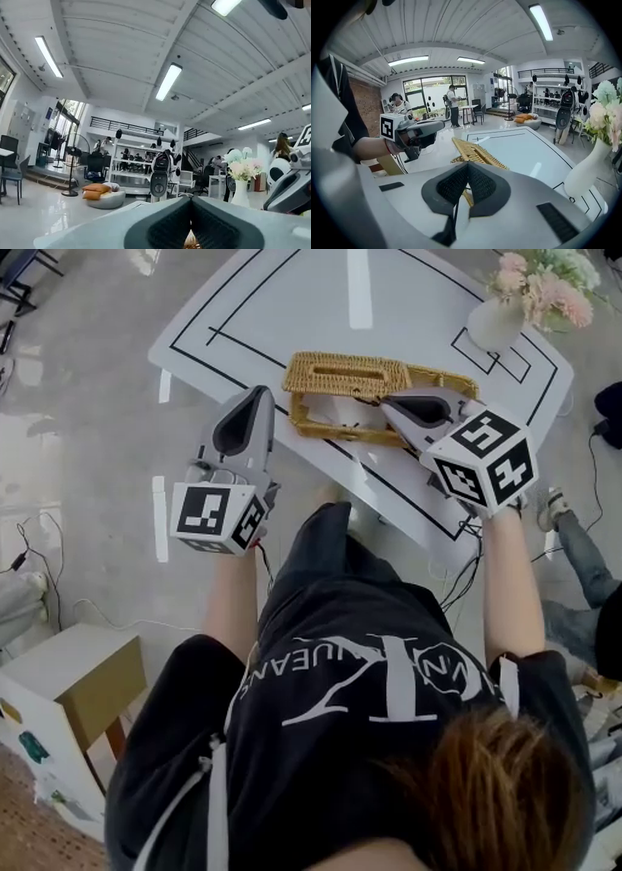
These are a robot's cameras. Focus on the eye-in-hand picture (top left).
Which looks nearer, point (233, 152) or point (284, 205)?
point (284, 205)

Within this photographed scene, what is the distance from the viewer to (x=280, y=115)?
7.929ft

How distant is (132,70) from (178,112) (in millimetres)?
2201

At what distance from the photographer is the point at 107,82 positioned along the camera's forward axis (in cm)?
322.5

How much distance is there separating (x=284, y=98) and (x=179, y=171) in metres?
3.725

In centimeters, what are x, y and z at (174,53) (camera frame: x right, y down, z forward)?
(28.4, -132.1, 198.6)

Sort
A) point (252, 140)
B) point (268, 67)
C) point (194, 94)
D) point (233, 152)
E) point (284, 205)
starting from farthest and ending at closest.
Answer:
point (252, 140) → point (194, 94) → point (268, 67) → point (233, 152) → point (284, 205)

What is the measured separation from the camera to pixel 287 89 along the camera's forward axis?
1.556m

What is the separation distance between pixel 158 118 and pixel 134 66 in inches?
87.72

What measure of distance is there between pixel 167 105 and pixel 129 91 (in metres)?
1.252

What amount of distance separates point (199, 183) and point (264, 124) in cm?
361.9

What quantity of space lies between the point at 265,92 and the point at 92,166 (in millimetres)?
5072

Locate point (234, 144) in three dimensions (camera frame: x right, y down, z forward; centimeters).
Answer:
(375.3, 91.0, 456.0)

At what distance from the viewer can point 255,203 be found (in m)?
2.030

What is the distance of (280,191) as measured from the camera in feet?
0.330

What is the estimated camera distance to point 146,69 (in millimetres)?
2515

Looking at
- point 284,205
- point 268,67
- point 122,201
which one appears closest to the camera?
point 284,205

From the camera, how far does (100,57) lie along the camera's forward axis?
2.357 metres

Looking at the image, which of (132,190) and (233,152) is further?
(132,190)

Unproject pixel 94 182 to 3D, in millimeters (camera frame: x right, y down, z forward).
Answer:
(-1738, 1497, 2895)

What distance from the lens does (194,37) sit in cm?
158.2

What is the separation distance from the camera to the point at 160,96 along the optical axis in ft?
8.967

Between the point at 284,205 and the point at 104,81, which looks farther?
the point at 104,81
